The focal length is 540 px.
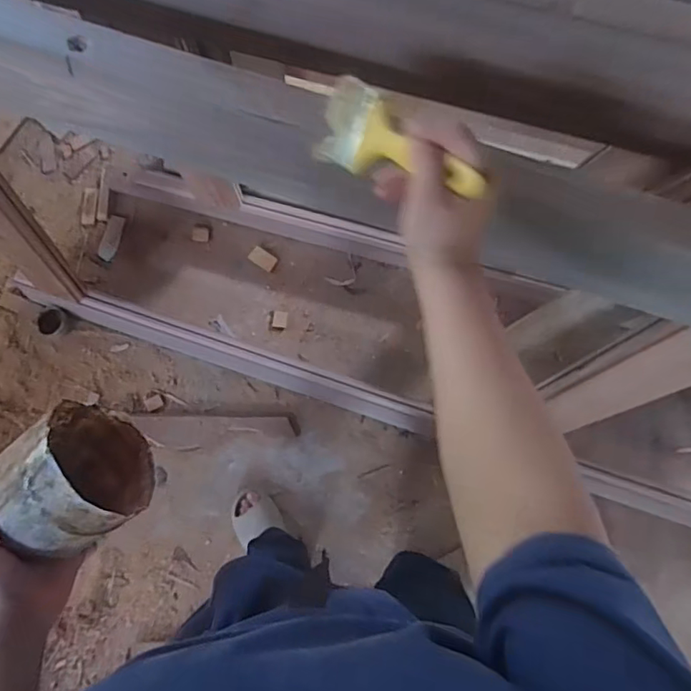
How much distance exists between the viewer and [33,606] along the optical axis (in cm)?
42.5

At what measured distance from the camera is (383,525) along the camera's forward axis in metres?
1.39

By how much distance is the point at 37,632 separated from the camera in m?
0.42

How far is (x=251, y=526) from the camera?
1.30m

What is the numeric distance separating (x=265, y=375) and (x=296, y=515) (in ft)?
1.23

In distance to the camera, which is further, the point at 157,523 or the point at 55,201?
the point at 55,201

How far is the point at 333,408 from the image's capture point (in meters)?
1.41

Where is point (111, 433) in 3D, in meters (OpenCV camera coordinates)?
(-0.237, 0.089, 0.518)

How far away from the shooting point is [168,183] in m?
1.40

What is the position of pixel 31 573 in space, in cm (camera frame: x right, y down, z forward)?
(-27.1, 19.6, 43.3)

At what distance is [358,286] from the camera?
1.47 metres

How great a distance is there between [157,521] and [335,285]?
0.78 m

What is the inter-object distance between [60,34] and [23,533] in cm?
49.1

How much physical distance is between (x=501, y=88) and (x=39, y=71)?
1.660 feet

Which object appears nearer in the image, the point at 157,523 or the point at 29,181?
the point at 157,523

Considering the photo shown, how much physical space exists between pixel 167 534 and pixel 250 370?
1.548 ft

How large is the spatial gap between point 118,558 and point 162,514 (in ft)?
0.49

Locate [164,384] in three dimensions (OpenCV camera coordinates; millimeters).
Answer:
(-487, 106, 1395)

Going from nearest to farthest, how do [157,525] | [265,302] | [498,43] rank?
1. [498,43]
2. [157,525]
3. [265,302]

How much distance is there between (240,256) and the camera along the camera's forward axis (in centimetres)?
147.9

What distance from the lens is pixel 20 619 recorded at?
1.356 feet

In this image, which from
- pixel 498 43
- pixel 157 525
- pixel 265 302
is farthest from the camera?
pixel 265 302
